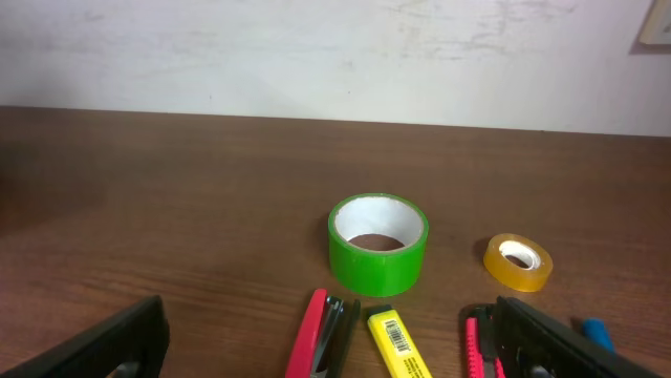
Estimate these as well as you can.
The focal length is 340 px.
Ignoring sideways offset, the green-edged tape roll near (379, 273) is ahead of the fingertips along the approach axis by 6.0 inches.
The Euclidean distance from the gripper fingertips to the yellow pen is 6.6 inches.
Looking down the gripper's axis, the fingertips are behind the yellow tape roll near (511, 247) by 7.9 inches.
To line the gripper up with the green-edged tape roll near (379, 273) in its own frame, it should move 1.5 inches to the right and 4.3 inches down.
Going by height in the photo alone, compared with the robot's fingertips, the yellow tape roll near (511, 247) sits higher.
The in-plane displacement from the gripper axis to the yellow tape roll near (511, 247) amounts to 6.7 inches to the right and 4.5 inches down.
